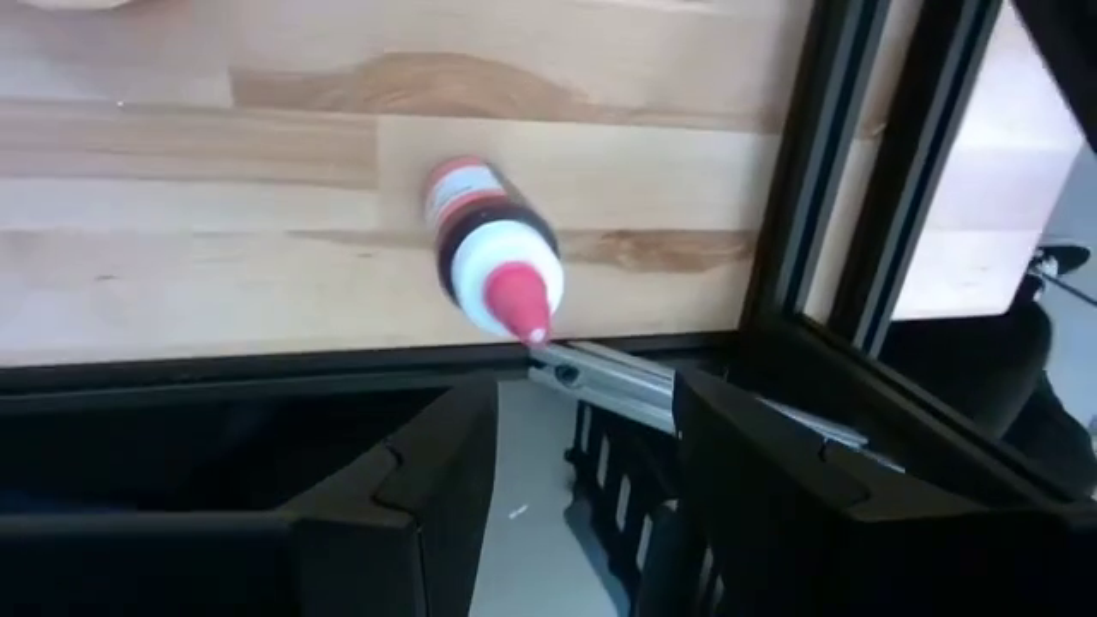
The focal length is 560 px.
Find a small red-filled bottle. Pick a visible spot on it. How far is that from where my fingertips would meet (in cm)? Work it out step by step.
Where the fingertips would meet: pixel (600, 402), depth ≈ 10.9 cm
Small red-filled bottle: pixel (501, 268), depth ≈ 14.2 cm
Forward = object depth − fingertip depth = 14.2 − 10.9 = 3.3 cm
Right of the fingertips ≈ -2.2 cm
Down from the fingertips ≈ -2.8 cm
Straight-line distance = √(forward² + right² + down²) = √(3.3² + (-2.2)² + (-2.8)²) = 4.9 cm
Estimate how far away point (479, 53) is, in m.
0.21
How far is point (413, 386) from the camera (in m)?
0.25
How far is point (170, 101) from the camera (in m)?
0.19
